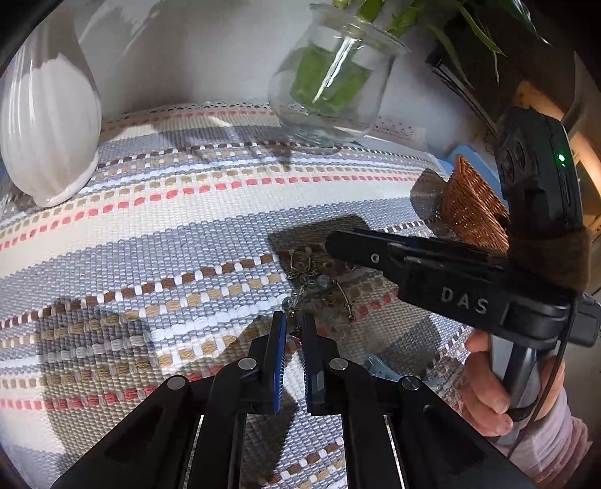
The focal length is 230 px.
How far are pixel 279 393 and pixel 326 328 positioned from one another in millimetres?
74

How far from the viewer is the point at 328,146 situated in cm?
25.3

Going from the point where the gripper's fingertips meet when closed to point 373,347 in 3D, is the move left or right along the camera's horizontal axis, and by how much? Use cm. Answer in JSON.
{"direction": "right", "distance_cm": 5.3}

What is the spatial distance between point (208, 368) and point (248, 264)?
6.8 cm

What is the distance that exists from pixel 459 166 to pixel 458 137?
0.392m

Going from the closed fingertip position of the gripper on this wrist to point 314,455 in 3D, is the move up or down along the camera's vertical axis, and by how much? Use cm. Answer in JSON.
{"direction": "down", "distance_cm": 7.8}

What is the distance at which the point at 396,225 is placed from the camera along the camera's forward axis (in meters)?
0.219

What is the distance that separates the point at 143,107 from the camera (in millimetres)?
193

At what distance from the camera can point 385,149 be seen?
0.313 m

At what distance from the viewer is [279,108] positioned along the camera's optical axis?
0.667 feet

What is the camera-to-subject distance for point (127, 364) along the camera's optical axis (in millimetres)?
88

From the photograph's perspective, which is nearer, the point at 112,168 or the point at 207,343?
the point at 207,343

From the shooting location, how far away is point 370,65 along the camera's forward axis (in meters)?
0.159

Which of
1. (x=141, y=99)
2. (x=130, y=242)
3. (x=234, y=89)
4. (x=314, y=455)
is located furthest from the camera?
(x=234, y=89)

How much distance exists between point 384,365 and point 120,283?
0.575 feet

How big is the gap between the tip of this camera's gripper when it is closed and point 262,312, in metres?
0.019

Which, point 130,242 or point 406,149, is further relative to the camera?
point 406,149

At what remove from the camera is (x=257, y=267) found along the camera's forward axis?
0.145m

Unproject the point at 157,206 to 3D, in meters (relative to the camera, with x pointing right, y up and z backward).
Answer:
(-0.098, 0.035, -0.140)

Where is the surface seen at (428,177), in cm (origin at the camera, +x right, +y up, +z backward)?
(22.5, 13.4, -32.8)

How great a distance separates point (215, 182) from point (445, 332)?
239 mm

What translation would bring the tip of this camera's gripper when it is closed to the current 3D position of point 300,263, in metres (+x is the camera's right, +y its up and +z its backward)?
(0.004, 0.030, -0.026)

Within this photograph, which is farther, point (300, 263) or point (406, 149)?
point (406, 149)

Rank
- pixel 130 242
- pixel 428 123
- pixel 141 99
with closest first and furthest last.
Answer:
pixel 130 242
pixel 141 99
pixel 428 123

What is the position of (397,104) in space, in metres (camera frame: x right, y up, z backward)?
(0.190, 0.284, -0.331)

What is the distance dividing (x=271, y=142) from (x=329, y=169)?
0.219ft

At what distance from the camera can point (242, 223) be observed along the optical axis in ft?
0.519
